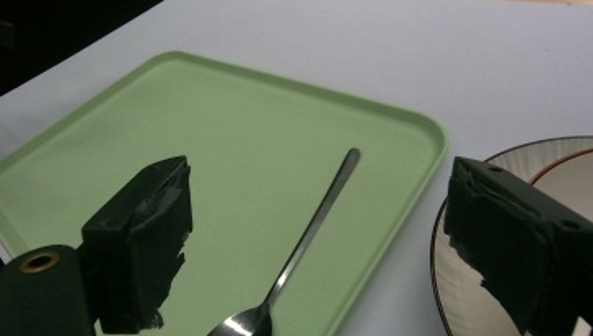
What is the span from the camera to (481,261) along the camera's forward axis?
0.084m

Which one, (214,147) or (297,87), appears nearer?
(214,147)

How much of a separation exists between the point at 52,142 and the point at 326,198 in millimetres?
323

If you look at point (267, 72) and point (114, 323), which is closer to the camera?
point (114, 323)

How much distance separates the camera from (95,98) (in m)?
0.413

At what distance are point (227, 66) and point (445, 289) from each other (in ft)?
1.050

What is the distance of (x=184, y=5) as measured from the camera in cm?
58.9

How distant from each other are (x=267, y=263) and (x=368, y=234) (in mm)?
68

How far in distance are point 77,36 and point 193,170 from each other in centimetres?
89.0

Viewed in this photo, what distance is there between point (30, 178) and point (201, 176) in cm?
19.4

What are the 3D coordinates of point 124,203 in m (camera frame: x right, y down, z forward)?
(-0.035, 0.007, 0.071)

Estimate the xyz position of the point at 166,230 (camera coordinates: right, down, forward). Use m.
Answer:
(-0.028, 0.014, 0.077)

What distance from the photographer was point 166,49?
48.8cm

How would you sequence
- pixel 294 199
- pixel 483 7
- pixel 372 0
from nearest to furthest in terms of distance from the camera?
pixel 294 199, pixel 483 7, pixel 372 0

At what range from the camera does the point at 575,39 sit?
0.320m

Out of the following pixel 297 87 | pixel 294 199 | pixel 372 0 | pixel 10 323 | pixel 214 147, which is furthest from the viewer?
pixel 372 0

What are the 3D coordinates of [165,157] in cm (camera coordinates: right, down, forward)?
(-12.3, -1.0, 32.8)

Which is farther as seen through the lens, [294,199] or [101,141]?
[101,141]

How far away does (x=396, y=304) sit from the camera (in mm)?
199

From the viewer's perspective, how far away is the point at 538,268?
6.8 centimetres

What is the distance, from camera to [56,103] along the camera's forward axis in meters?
0.449

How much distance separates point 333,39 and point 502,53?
17.5cm

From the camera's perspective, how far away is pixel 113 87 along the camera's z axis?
0.424 metres
